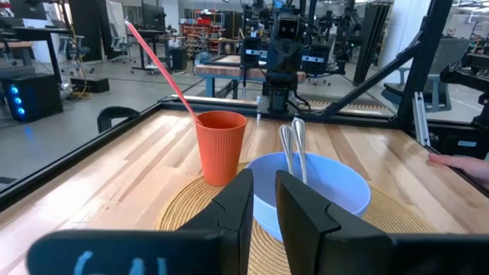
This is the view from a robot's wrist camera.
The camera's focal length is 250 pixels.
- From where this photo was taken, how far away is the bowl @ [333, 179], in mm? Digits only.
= 356
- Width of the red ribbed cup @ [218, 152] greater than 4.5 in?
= no
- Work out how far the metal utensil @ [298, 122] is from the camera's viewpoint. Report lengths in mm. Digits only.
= 404
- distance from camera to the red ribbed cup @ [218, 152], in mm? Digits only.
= 388
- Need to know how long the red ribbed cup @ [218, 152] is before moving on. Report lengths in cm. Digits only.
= 12.8
